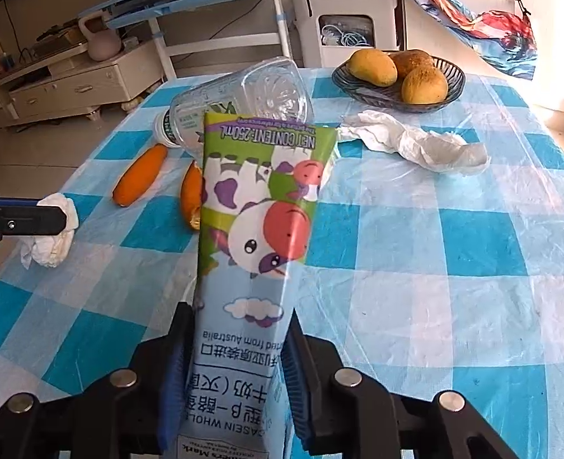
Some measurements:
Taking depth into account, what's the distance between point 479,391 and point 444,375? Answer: 0.021 m
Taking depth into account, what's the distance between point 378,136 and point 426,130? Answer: 0.057 m
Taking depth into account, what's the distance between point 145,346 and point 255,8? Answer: 1.538 m
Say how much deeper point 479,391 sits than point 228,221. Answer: 0.040 m
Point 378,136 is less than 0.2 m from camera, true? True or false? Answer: false
